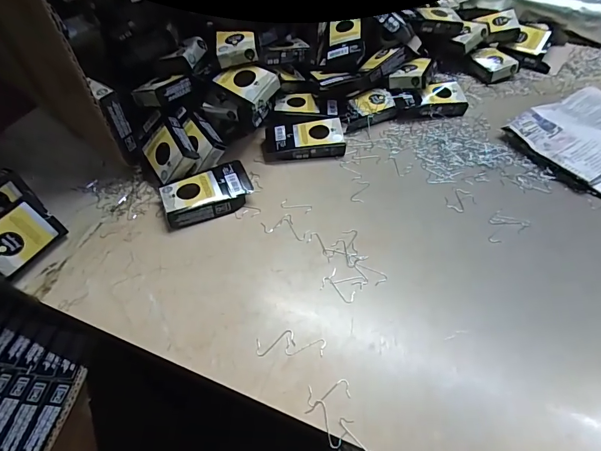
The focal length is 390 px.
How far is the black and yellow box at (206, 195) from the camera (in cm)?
44.2
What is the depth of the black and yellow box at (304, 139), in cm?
49.8
